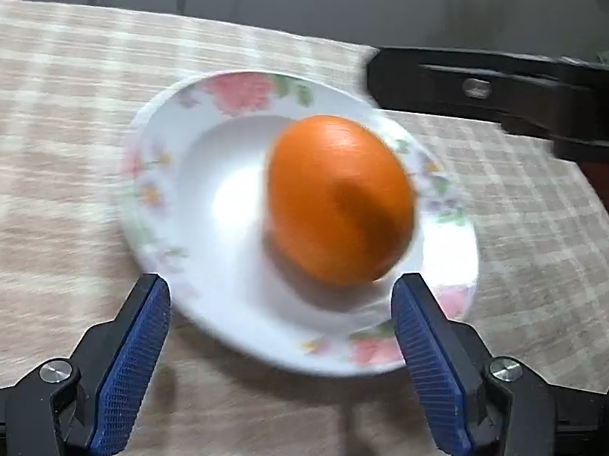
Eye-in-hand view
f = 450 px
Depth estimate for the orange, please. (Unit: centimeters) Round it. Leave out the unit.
18
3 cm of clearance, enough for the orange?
no
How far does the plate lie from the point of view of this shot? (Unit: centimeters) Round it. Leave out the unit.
18
